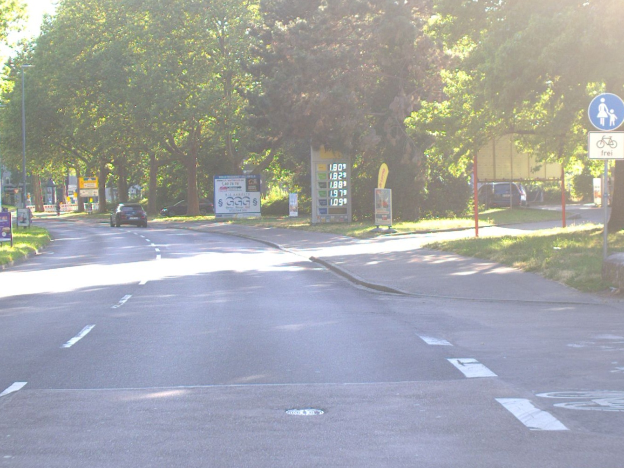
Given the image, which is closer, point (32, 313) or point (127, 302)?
point (32, 313)

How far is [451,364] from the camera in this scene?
14450 mm

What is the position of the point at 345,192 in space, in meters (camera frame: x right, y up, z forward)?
(1.52, 1.88, 71.64)

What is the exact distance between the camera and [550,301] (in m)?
23.4

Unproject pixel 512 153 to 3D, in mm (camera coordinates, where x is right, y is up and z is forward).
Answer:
(5770, 2289, 45977)

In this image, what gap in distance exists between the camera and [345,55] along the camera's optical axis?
2477 inches

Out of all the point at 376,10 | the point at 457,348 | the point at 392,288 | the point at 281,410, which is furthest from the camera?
the point at 376,10

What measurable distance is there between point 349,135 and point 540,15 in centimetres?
3885

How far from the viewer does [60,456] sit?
9448mm

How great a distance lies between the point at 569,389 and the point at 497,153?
3313cm

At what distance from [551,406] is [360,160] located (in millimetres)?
60187

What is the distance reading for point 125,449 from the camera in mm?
9605

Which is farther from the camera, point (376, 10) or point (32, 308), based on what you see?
point (376, 10)

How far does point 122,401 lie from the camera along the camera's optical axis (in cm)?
1208

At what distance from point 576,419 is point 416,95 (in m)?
52.0

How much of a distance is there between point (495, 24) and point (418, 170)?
24.3 meters

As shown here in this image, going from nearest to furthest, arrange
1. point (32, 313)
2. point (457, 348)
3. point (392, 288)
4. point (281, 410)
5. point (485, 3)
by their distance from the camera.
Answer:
1. point (281, 410)
2. point (457, 348)
3. point (32, 313)
4. point (392, 288)
5. point (485, 3)

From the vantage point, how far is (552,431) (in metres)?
10.2

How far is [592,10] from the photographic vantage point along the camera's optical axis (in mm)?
35172

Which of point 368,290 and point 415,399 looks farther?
point 368,290

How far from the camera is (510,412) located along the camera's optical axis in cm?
1114

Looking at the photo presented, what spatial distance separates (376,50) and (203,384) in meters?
50.2

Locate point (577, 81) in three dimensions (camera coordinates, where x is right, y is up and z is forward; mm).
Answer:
(5171, 2947, 31213)
